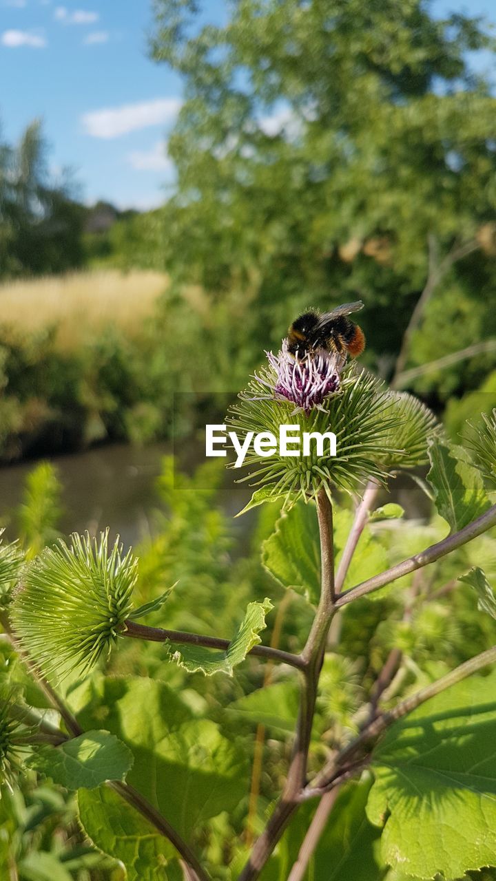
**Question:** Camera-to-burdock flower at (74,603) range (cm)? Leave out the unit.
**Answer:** 17.6

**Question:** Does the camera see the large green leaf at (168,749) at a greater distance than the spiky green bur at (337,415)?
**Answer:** Yes.

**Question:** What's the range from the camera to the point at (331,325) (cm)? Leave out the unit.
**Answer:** 22.9

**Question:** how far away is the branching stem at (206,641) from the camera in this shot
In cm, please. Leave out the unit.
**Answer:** 17.1

